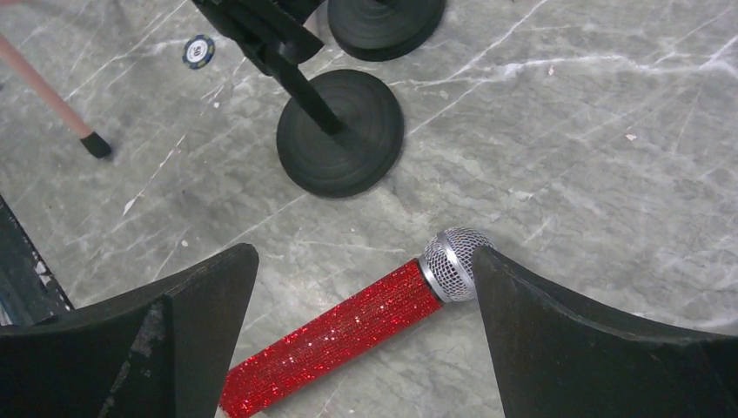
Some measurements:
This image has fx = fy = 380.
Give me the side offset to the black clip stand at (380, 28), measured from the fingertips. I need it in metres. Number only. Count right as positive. 0.009
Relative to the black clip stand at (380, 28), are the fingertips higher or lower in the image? lower
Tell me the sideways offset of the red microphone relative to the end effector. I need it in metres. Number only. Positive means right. 0.042
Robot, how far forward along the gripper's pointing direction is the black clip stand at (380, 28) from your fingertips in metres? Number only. 0.250
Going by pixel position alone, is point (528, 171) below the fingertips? no
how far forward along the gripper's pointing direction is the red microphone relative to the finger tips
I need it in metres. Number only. 0.040
